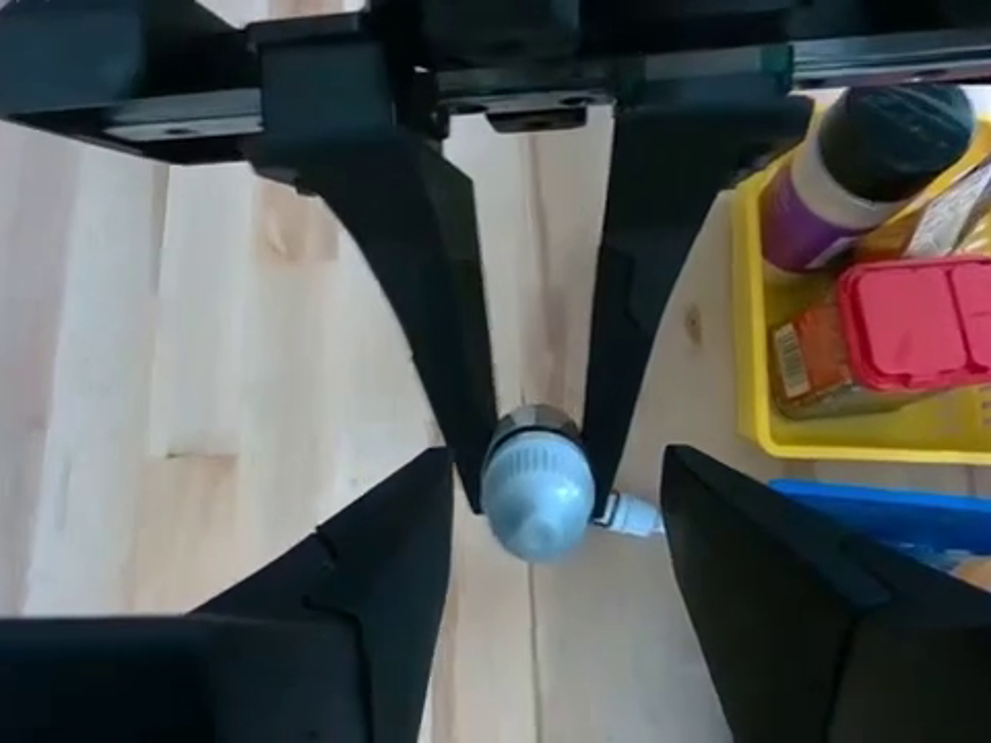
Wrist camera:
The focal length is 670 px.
As pictured, are the gripper fingers to the right or the left of the yellow tray seen at (x=897, y=422)?
Options: right | left
Answer: left
As seen in the picture, which way should the gripper move horizontally to make room between itself and the red block seen at (x=928, y=320)?
Options: left | right
Answer: left
Would a 0.06 m forward shift leave the gripper's fingertips beyond the red block seen at (x=928, y=320)?
Options: No | Yes
Answer: No
